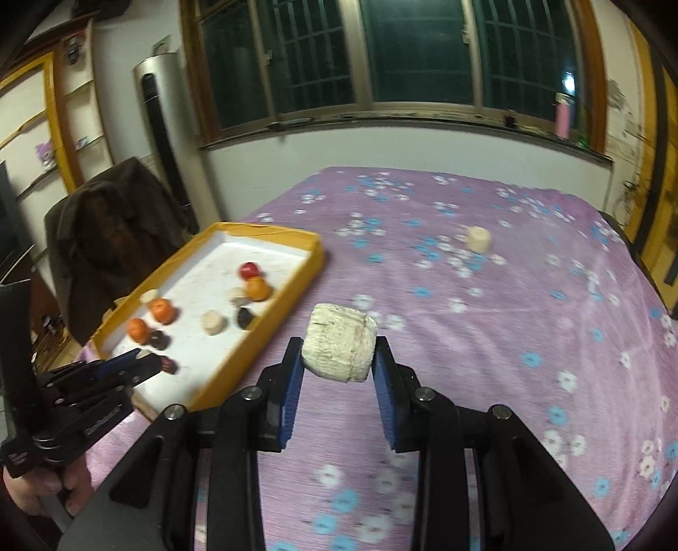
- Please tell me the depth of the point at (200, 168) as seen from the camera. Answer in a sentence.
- The point at (200, 168) has a depth from the camera of 163 cm.
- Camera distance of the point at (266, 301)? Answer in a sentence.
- From where the picture was taken, the point at (266, 301) is about 32 cm away.
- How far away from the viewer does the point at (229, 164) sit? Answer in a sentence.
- The z-distance from the camera to the point at (229, 164) is 171 cm.
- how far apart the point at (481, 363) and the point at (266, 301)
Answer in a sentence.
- The direct distance between the point at (481, 363) and the point at (266, 301) works out to 26 cm.
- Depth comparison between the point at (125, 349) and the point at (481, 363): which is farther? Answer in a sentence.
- Between the point at (125, 349) and the point at (481, 363), the object deeper in the scene is the point at (125, 349).
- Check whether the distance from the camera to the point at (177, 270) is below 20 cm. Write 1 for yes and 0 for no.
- 0
